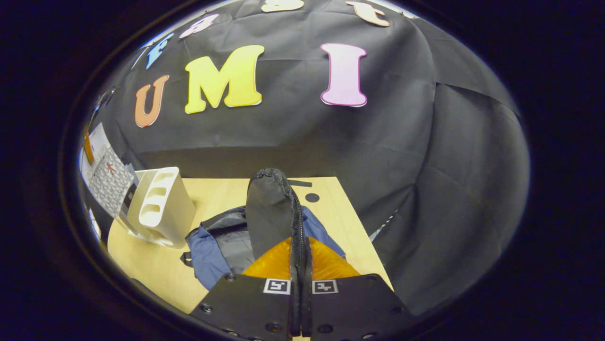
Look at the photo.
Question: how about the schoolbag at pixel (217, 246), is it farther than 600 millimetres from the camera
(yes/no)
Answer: No.

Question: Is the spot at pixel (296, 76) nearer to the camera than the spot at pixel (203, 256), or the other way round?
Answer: The spot at pixel (203, 256).

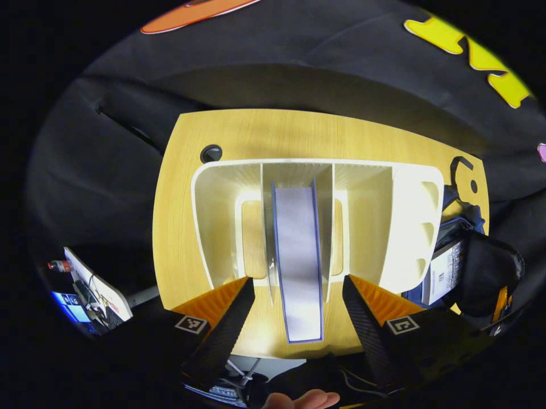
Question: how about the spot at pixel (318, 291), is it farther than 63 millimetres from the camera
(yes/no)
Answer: Yes.

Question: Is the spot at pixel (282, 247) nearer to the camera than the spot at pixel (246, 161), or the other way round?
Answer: The spot at pixel (282, 247).

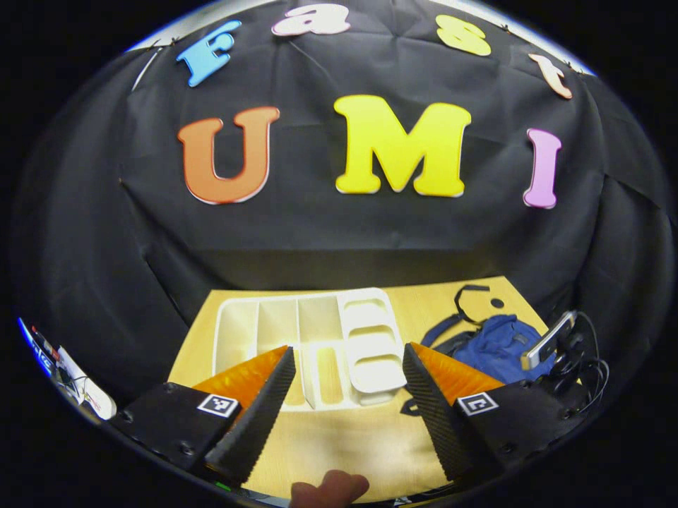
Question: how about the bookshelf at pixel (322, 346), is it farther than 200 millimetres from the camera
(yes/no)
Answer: Yes.

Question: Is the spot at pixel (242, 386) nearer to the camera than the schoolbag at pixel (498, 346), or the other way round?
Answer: The spot at pixel (242, 386).

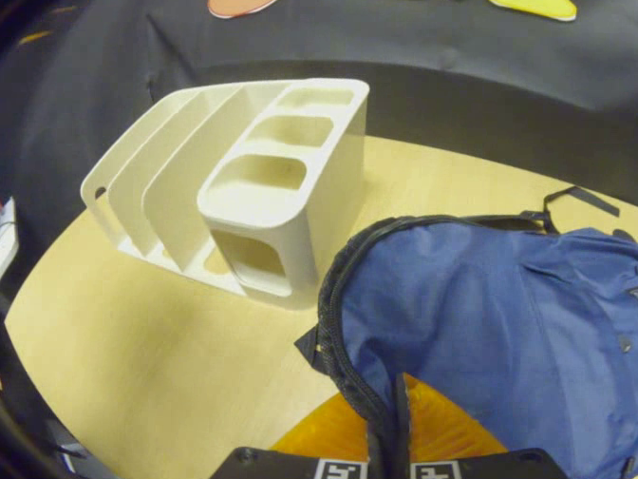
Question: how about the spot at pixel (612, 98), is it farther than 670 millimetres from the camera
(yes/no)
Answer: No.

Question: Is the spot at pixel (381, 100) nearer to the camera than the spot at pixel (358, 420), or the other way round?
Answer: The spot at pixel (358, 420).

